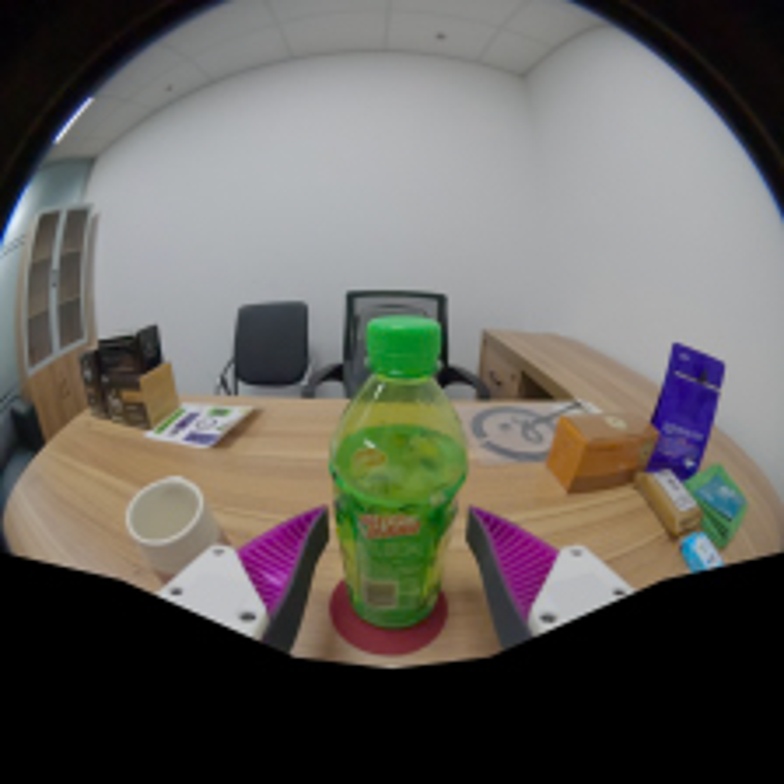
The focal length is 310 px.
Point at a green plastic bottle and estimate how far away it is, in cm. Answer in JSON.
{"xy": [397, 474], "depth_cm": 10.9}
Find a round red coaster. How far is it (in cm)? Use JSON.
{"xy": [393, 638], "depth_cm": 16.1}
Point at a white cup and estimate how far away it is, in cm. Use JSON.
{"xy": [169, 526], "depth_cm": 18.6}
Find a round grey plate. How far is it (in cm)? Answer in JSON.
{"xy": [519, 428], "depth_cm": 46.1}
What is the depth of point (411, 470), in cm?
10.9
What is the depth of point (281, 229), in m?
1.326
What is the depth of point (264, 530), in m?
0.255
